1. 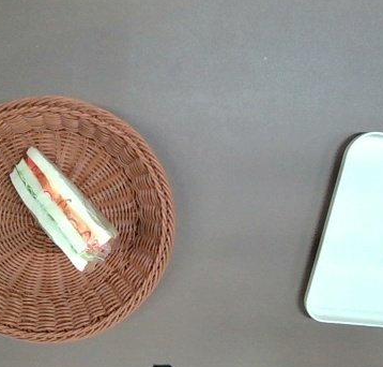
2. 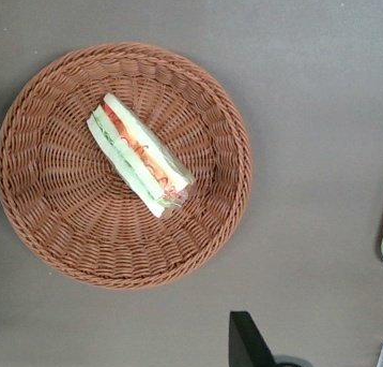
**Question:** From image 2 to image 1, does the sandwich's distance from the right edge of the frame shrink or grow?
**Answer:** grow

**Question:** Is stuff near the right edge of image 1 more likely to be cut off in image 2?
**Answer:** yes

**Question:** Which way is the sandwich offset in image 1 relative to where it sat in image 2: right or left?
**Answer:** left

